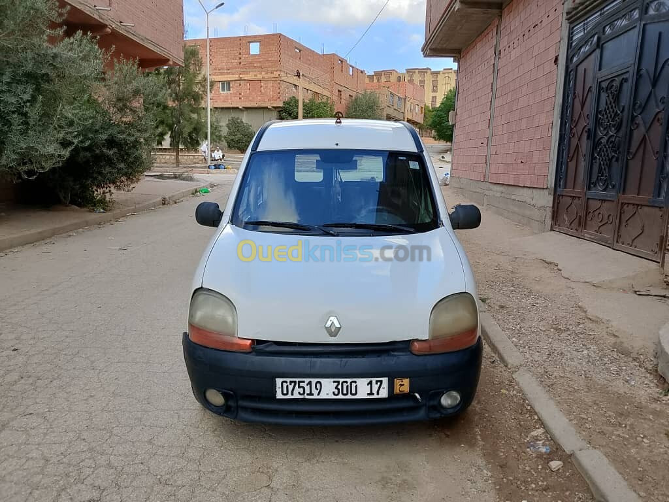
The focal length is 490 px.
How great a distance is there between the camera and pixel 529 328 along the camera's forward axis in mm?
4586

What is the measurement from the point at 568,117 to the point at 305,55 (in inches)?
2244

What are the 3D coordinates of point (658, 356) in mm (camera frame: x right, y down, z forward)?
(2386, 776, 3621)

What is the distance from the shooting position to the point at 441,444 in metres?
2.86

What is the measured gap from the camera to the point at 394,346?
2559 mm

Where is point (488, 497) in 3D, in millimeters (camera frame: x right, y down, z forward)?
(754, 1208, 2412)

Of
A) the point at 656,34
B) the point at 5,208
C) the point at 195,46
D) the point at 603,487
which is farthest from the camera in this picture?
the point at 195,46

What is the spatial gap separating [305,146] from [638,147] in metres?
4.67

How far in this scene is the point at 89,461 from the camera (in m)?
2.61

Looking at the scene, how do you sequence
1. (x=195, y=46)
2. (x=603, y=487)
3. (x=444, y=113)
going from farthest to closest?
(x=444, y=113) → (x=195, y=46) → (x=603, y=487)

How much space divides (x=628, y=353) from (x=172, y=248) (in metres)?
6.78

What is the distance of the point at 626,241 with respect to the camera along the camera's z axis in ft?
20.3

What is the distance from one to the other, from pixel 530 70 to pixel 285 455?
9698 millimetres

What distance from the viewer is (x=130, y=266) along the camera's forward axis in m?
7.04

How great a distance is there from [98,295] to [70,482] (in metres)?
3.48

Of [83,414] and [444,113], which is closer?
[83,414]

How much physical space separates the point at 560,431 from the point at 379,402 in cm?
117

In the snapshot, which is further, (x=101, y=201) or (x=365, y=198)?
(x=101, y=201)

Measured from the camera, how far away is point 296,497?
7.82 ft

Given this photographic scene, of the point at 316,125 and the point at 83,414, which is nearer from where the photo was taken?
the point at 83,414

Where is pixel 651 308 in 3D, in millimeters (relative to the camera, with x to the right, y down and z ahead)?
(3027, 546, 4699)

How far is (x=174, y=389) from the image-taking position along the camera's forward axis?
344 cm

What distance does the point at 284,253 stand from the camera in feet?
9.40
